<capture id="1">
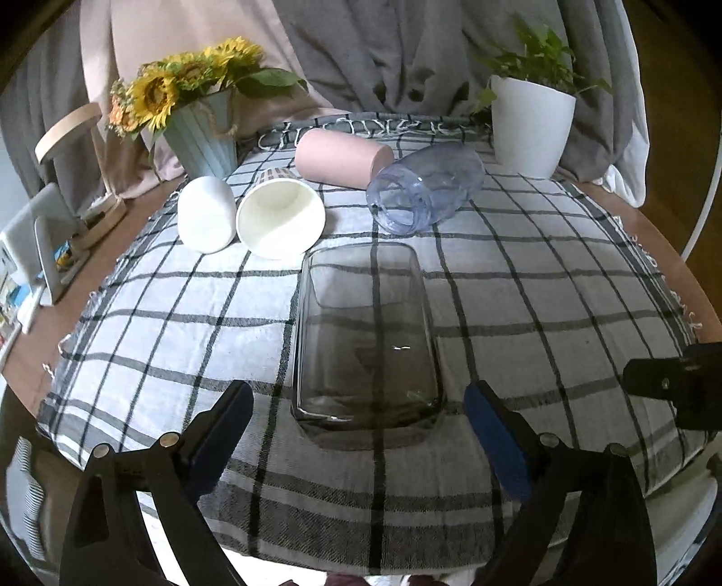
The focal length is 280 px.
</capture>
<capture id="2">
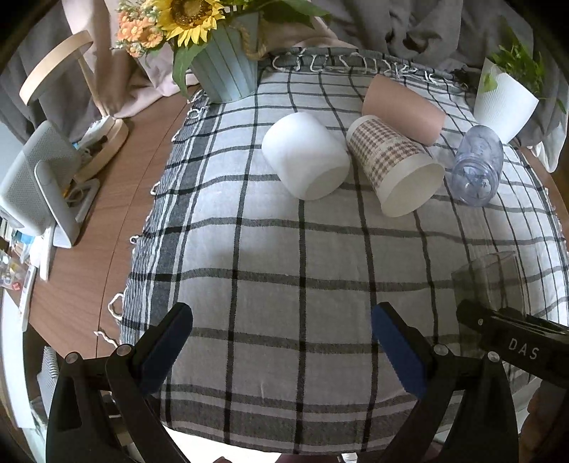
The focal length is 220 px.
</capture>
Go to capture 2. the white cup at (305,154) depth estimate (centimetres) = 17
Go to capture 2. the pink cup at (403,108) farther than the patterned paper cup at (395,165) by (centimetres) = 5
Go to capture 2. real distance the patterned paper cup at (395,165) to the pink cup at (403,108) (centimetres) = 13
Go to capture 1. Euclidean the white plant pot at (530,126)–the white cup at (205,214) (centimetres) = 43
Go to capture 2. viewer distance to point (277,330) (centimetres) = 17
